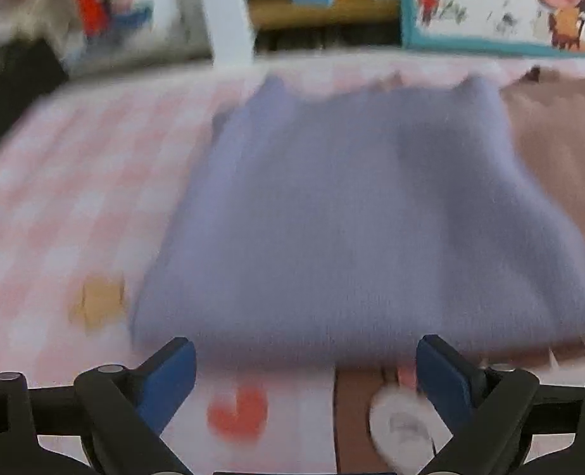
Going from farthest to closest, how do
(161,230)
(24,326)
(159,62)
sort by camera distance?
(159,62), (161,230), (24,326)

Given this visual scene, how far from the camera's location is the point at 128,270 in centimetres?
24.9

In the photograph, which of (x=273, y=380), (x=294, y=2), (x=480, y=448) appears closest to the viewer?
(x=480, y=448)

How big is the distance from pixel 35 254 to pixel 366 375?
0.709 feet

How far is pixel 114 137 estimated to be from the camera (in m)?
0.370

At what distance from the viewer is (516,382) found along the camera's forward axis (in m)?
0.091

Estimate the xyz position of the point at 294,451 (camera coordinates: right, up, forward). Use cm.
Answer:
(0.0, -8.1, 16.7)

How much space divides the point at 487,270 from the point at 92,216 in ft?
0.785

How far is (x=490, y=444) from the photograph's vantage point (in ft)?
0.224

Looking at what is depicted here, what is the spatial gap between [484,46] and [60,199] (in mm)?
397

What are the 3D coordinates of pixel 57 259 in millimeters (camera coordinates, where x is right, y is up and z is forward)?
(-144, -14, 263)

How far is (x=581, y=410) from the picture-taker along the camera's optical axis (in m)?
0.073

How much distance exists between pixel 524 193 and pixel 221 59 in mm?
354

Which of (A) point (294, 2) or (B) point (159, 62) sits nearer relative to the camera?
(A) point (294, 2)

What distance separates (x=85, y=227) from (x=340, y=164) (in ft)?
0.543

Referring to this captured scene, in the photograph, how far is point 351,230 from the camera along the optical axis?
0.222m

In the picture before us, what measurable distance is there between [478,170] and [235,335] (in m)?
0.142

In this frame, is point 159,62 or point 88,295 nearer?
point 88,295

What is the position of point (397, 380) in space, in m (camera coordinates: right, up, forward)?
(0.042, -0.058, 0.182)

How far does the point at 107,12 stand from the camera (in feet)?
1.613

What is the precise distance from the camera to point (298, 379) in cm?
18.8

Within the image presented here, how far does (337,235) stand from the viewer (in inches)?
8.71

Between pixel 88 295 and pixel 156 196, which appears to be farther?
pixel 156 196
